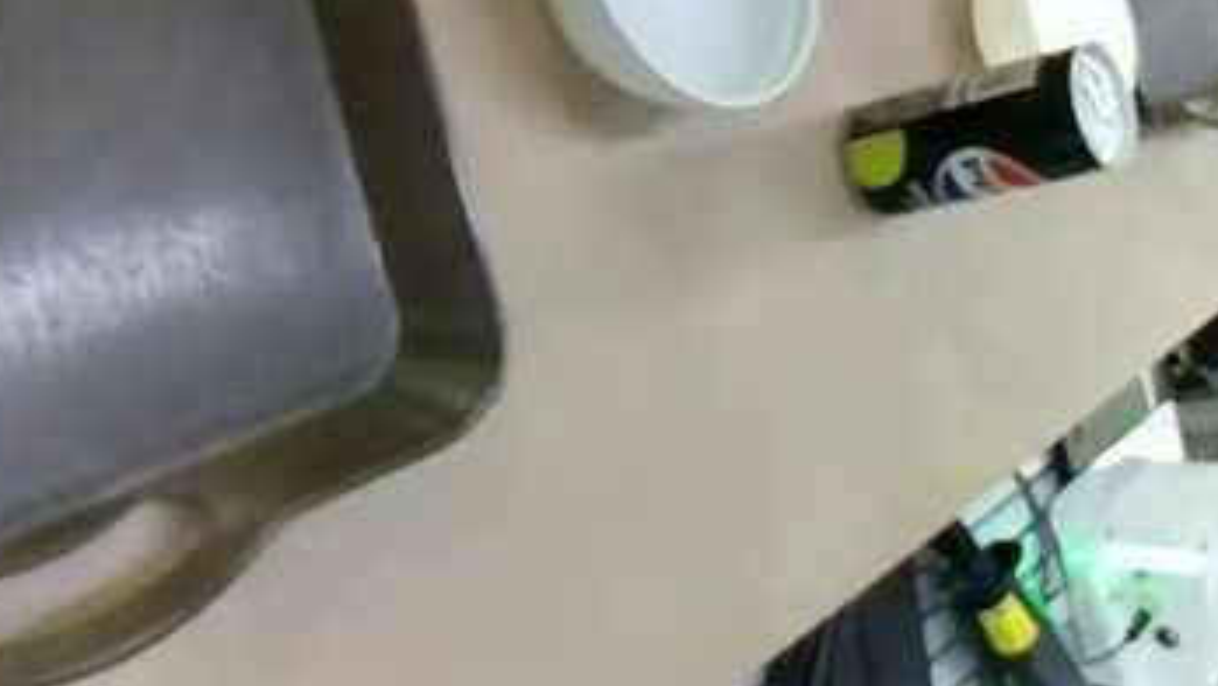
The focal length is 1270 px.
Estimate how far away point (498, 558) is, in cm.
37.1
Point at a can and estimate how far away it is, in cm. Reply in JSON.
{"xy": [1055, 117], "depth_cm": 44.8}
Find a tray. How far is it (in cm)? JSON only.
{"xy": [68, 222], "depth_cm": 28.7}
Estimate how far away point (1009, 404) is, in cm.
58.6
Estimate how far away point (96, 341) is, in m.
0.29
